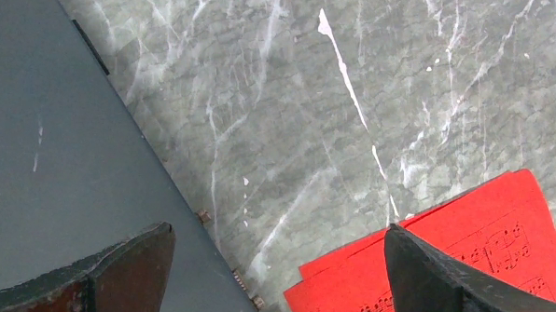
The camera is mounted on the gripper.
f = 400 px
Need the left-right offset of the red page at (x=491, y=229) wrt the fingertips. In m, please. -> Just about 0.162 m to the right.
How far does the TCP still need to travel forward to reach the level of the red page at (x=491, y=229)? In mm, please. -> Around 94 mm to go.
